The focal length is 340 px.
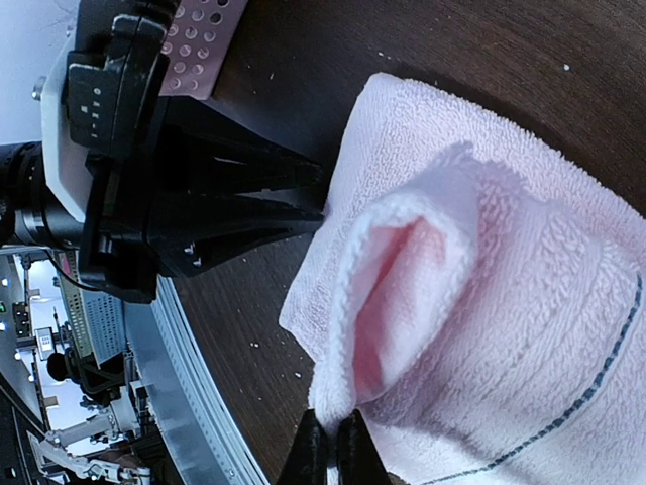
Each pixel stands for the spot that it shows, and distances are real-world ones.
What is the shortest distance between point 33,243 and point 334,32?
190 millimetres

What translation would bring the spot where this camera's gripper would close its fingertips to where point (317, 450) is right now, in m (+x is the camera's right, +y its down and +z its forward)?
(-0.004, -0.006, -0.022)

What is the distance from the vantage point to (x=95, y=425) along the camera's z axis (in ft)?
2.556

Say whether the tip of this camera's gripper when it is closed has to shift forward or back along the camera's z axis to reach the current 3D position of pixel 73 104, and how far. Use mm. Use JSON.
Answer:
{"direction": "back", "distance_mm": 28}

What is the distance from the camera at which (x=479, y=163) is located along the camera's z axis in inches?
4.36

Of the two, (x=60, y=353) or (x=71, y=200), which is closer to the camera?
(x=71, y=200)

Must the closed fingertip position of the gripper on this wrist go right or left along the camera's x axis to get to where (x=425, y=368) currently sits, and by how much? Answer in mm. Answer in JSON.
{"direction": "right", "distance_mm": 35}

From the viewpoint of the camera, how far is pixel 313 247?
0.581 feet

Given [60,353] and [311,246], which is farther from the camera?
[60,353]

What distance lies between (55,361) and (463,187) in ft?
10.416

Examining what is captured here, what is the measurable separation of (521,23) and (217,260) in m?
0.170

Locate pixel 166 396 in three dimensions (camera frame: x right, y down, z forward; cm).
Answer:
(-29.4, 28.2, 52.9)

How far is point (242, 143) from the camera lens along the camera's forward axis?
145 millimetres

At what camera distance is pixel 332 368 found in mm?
85

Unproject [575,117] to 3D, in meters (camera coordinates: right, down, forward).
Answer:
(0.081, -0.040, 0.087)

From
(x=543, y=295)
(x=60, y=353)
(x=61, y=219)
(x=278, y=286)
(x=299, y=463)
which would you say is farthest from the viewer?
(x=60, y=353)

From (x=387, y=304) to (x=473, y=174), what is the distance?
55 millimetres

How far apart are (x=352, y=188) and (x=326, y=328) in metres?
0.073

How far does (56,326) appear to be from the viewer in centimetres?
247.3

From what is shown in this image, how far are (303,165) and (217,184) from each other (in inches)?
1.99

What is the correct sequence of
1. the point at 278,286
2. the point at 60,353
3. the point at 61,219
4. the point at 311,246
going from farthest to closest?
the point at 60,353 > the point at 278,286 > the point at 311,246 > the point at 61,219

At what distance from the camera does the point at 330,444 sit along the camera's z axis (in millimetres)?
78

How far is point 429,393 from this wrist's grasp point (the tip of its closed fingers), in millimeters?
49

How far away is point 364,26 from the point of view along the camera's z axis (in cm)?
14.4

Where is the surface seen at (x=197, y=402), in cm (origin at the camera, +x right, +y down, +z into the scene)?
(-16.6, 20.5, 38.0)

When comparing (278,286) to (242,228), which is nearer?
(242,228)

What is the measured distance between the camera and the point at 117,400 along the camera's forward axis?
2.837 feet
